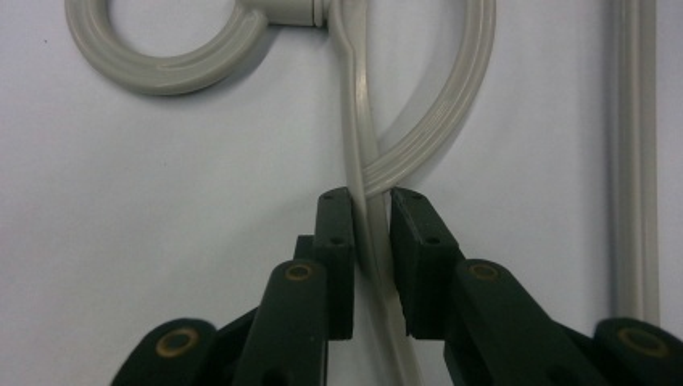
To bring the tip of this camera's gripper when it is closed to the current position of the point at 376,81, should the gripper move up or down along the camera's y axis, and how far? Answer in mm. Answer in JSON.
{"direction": "up", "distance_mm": 39}

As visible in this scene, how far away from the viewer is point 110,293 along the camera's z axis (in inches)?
4.23

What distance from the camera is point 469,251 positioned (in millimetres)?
110

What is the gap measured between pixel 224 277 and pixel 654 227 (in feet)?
0.403

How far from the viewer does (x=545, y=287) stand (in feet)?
0.319

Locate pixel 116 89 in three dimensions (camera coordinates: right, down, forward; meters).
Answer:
(-0.075, -0.035, 0.116)

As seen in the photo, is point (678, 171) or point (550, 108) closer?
point (678, 171)

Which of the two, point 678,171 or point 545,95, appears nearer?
point 678,171

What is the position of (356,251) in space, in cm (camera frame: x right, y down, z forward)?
(0.4, 1.6, 9.5)

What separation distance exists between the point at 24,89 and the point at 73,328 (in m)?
0.079

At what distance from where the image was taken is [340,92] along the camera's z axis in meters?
0.097

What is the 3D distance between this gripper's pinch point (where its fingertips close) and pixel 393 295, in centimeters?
2.9

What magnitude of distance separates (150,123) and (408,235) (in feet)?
0.300

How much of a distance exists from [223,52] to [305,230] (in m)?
0.053

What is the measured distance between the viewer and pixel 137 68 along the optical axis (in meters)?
0.112

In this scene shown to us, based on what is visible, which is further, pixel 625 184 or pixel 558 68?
pixel 558 68

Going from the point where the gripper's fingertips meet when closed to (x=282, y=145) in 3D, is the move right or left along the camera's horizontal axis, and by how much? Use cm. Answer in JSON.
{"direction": "left", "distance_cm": 2.8}

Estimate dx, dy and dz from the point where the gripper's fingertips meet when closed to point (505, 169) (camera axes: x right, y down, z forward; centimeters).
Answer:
(4.6, -1.5, 0.4)

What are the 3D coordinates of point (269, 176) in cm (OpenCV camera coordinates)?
(-2.3, -0.5, 11.0)

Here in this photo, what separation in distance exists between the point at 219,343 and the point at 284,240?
0.049 meters

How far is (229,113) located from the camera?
4.43 inches

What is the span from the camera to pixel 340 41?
0.095 m

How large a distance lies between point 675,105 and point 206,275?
5.99 inches

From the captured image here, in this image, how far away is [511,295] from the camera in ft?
0.207

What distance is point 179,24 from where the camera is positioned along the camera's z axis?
0.120 metres
